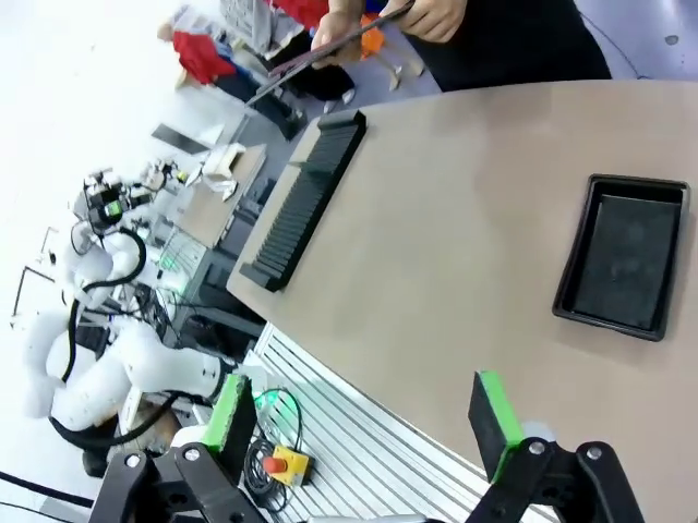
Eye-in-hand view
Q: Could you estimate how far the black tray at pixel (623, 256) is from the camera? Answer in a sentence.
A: From the lens, the black tray at pixel (623, 256) is about 14.8 inches away.
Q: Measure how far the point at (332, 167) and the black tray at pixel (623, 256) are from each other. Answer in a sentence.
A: Measured in 3D, the distance from the point at (332, 167) to the black tray at pixel (623, 256) is 27.0 inches.
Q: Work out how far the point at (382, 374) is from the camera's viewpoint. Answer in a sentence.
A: The point at (382, 374) sits 23.2 inches from the camera.
